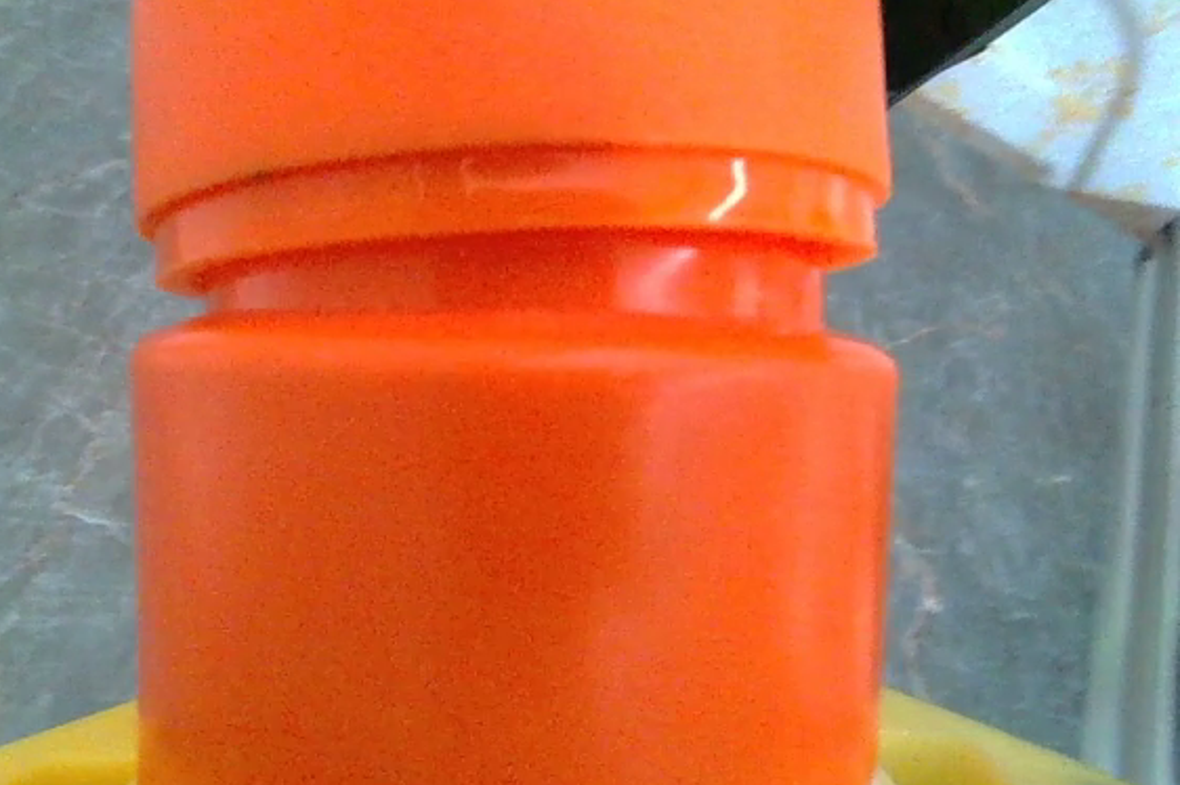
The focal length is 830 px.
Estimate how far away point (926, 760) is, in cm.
6.8
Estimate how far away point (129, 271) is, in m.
0.340
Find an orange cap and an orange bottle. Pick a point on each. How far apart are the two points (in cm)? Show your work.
Orange cap: pixel (320, 26), depth ≈ 4.8 cm
Orange bottle: pixel (511, 435), depth ≈ 4.6 cm
Gap in the image plane ≈ 2.7 cm
Depth gap = 4.8 - 4.6 = 0.2 cm
Total distance = √(gap in the image plane² + depth gap²) = √(2.7² + 0.2²) = 2.7 cm
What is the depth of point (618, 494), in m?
0.047
